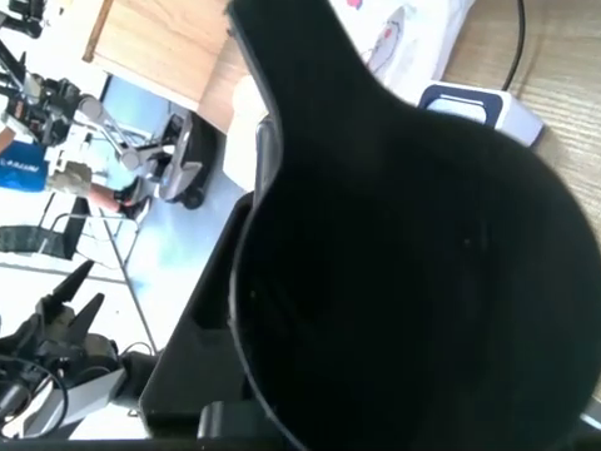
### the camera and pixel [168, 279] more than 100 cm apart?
yes

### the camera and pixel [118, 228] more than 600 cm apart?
no

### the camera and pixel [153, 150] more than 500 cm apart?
no

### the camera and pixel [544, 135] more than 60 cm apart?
no

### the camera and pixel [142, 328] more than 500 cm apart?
no

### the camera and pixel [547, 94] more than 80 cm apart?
no

